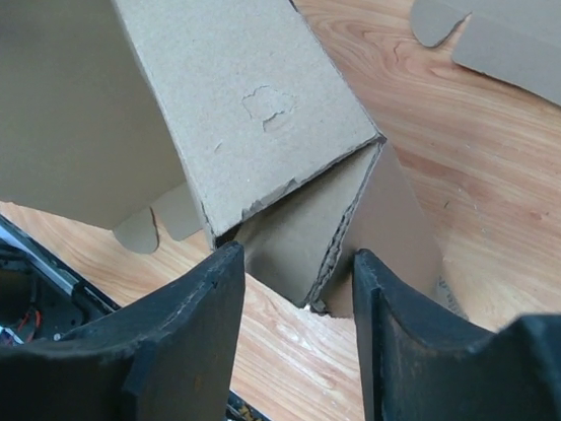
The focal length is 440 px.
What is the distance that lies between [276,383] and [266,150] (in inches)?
12.25

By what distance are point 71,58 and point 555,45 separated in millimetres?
384

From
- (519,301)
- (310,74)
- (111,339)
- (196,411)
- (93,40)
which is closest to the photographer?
(111,339)

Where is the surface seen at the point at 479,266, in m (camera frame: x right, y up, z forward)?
(0.165, -0.046, 0.350)

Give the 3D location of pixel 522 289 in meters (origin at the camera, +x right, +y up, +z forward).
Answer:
(0.193, -0.063, 0.333)

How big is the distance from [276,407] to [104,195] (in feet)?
0.846

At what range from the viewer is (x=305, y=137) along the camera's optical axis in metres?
0.139

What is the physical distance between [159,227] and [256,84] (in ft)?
1.210

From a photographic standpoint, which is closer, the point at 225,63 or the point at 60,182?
the point at 225,63

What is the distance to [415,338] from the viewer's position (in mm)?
68

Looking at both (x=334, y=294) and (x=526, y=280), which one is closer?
(x=334, y=294)

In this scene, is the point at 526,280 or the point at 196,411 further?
the point at 526,280

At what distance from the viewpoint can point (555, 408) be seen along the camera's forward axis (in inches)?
1.15

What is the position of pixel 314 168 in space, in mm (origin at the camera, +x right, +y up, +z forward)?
(11, 13, 135)

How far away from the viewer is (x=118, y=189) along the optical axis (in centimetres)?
44.0

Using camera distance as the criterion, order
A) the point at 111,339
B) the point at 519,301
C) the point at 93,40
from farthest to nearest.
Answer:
the point at 519,301 > the point at 93,40 > the point at 111,339

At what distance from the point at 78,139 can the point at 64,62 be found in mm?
79

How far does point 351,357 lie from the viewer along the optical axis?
376 mm

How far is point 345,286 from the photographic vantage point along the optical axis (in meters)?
0.158

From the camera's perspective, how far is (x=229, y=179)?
0.471 feet

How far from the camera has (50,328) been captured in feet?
1.690

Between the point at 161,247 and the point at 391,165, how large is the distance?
1.243 feet

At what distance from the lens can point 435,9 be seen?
1.358ft
